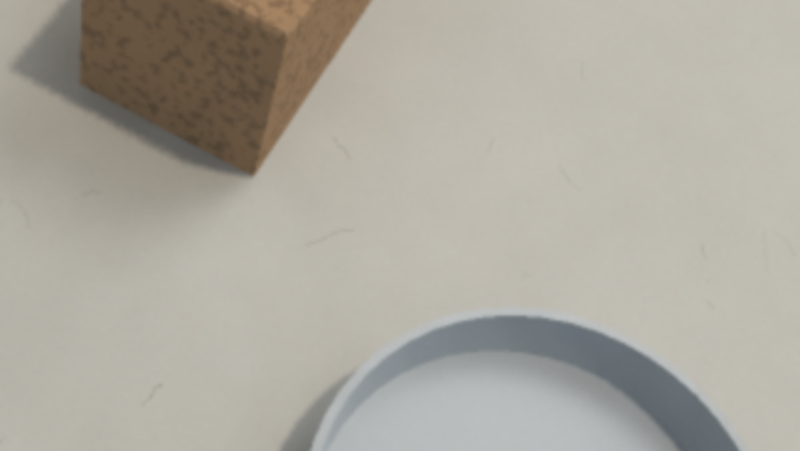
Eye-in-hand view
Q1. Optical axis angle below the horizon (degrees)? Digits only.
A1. 56

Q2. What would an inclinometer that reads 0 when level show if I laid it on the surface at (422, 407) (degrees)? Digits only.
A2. 0

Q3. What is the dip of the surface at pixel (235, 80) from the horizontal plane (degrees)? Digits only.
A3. 90

